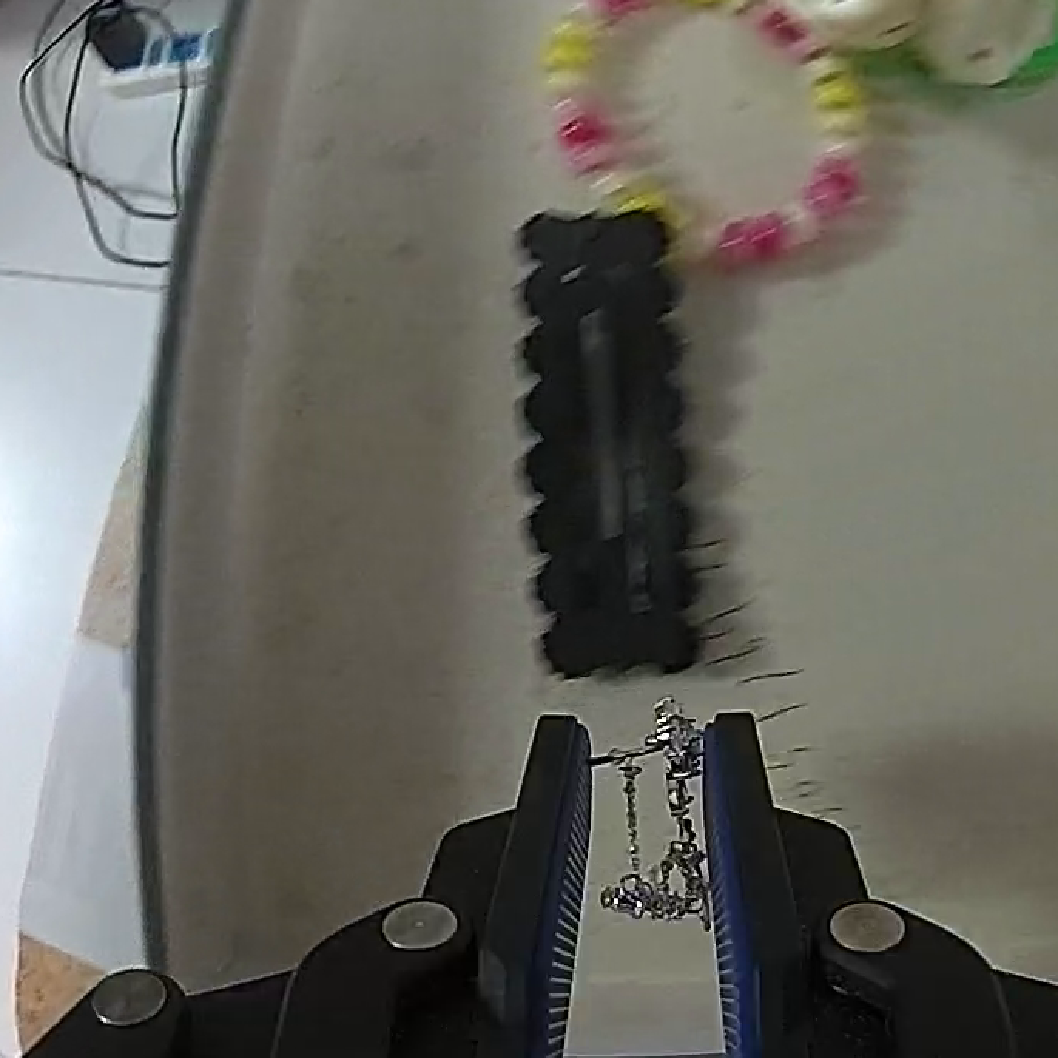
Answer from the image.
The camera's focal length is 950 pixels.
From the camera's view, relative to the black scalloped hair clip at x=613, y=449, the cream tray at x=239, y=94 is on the left.
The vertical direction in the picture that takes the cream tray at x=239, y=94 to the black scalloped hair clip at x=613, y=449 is down.
